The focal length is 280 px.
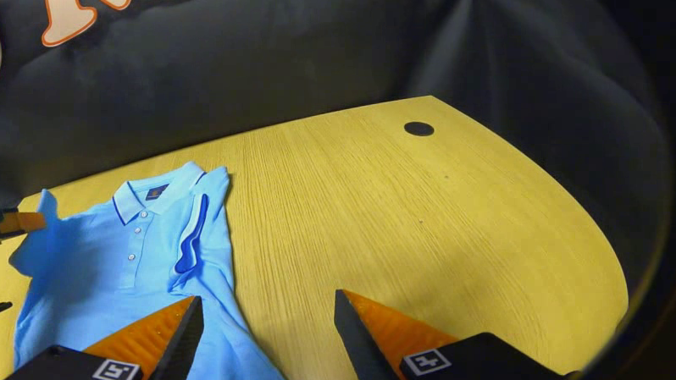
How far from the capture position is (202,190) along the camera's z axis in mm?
336

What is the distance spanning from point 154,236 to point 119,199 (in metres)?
0.142

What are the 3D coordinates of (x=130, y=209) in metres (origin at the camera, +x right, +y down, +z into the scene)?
(-0.308, 0.037, 0.320)

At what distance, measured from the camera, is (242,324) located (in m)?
0.195

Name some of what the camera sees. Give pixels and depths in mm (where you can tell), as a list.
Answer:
- sleeve [48, 209]
- table [441, 228]: 287 mm

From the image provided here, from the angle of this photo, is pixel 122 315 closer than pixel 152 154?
Yes

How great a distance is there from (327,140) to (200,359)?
0.393 meters

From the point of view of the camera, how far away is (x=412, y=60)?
53.8 centimetres

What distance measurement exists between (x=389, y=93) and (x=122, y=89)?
0.546m

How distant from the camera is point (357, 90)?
1.743 ft

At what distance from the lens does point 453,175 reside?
14.08 inches

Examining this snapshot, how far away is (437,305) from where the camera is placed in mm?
216

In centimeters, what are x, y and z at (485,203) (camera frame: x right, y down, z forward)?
(19.4, 2.0, 31.3)

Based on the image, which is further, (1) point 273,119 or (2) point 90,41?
(1) point 273,119

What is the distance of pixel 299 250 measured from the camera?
0.899 ft

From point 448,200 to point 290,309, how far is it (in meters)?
0.231

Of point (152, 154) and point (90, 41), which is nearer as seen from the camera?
point (90, 41)

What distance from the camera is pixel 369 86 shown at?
0.538 metres
